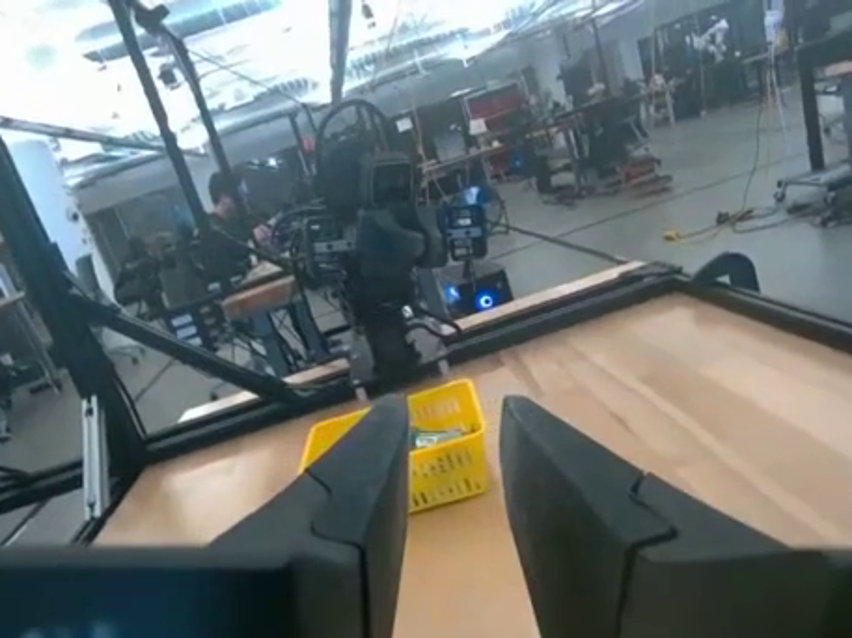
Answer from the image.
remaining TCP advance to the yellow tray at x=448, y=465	11.7 inches
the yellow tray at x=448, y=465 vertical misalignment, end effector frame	7.8 inches down
